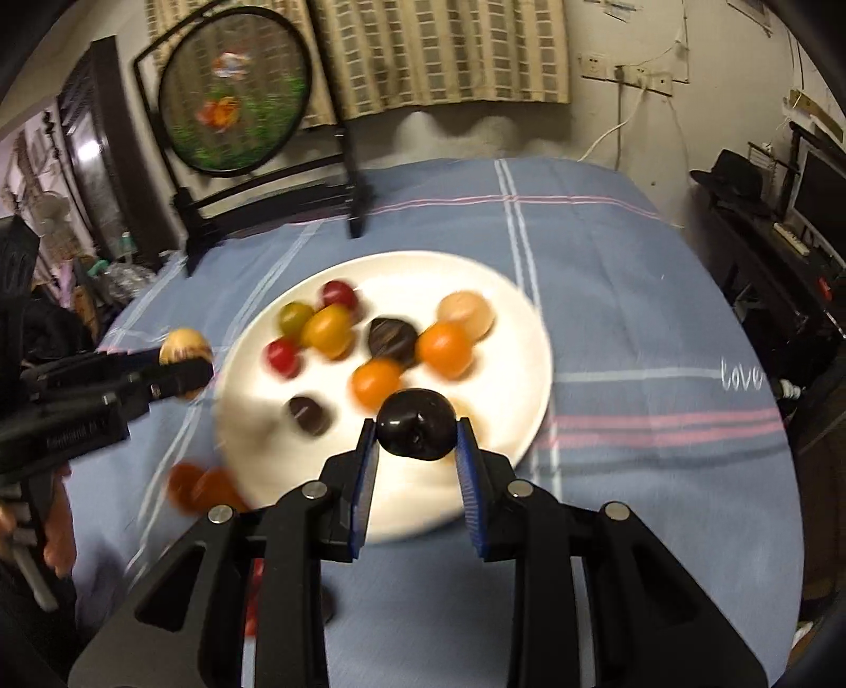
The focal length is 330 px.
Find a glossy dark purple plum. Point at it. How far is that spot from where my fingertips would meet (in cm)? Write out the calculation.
Where the fingertips would meet: at (421, 435), depth ≈ 12.9 cm
Glossy dark purple plum: at (415, 423), depth ≈ 11.5 cm
Forward = object depth - fingertip depth = 11.5 - 12.9 = -1.4 cm
Right of the fingertips ≈ -0.2 cm
Down from the fingertips ≈ -0.8 cm
Straight-line distance = √(forward² + right² + down²) = √((-1.4)² + (-0.2)² + (-0.8)²) = 1.6 cm
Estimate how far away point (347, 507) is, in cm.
6.9
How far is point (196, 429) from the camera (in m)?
0.243
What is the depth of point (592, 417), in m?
0.190
